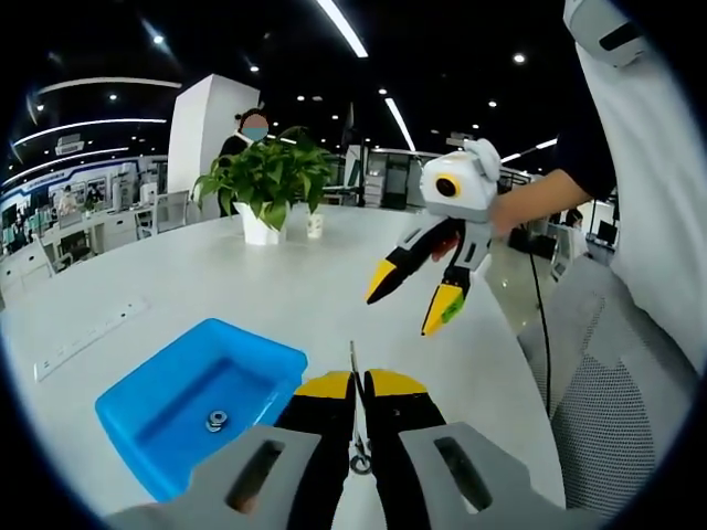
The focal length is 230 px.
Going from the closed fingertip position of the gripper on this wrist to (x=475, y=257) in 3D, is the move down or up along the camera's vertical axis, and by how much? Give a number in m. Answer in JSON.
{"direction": "up", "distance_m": 0.066}

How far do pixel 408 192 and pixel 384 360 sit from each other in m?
5.439

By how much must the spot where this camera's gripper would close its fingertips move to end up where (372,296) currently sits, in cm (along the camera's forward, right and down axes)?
(12.0, 1.2, -2.7)

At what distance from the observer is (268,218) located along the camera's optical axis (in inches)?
21.36

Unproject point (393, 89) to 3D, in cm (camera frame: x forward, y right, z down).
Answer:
(304.0, 59.4, -292.2)

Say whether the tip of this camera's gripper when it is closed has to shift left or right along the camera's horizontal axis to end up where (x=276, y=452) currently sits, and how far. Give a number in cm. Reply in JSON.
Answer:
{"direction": "left", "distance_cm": 2.7}

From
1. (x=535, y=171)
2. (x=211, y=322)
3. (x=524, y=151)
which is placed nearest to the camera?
(x=211, y=322)

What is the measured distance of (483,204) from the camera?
19.5 centimetres

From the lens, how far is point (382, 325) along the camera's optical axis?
0.315 m

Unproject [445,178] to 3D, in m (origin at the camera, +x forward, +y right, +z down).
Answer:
(0.200, 0.084, -0.083)

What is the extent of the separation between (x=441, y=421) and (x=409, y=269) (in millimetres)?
194

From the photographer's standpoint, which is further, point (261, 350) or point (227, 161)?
point (227, 161)

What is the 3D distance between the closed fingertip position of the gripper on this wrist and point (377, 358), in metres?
0.144

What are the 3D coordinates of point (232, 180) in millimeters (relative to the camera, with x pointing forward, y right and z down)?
(508, -322, -218)

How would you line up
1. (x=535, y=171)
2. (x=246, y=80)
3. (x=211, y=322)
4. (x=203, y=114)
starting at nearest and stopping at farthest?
1. (x=211, y=322)
2. (x=203, y=114)
3. (x=246, y=80)
4. (x=535, y=171)

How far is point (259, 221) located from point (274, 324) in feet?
1.328

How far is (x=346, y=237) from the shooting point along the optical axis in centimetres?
78.7

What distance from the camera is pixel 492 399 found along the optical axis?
183 millimetres

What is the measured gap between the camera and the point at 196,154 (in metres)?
2.193

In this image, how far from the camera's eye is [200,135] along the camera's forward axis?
2101 mm

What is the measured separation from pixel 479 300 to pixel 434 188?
278 mm

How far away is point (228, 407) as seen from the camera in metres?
0.156

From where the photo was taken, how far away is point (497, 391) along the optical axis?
7.56 inches

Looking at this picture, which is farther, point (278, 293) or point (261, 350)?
point (278, 293)

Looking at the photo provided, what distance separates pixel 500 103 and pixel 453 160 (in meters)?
4.192

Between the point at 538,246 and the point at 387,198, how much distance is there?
3.727 meters
